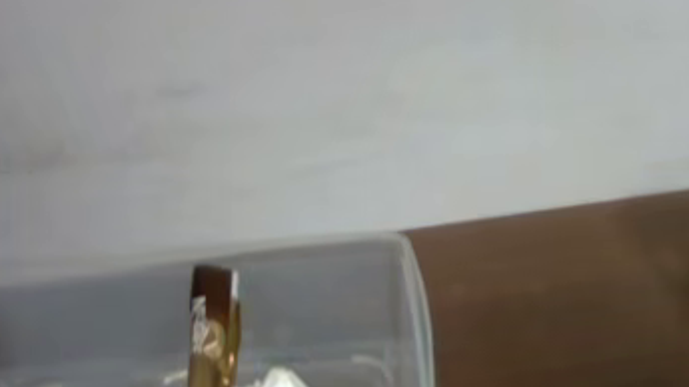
- depth from camera for point (558, 278)
- 0.583m
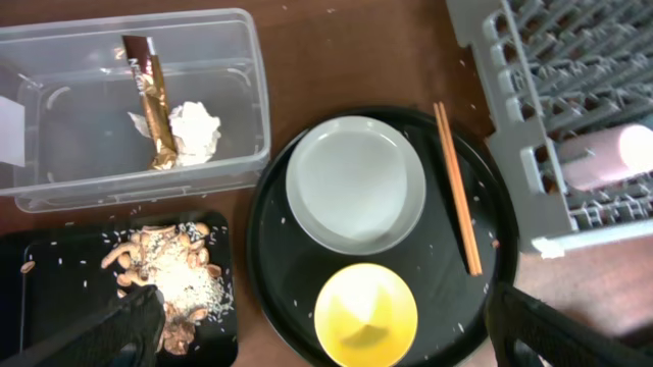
- depth from camera for point (109, 102)
- 0.455m
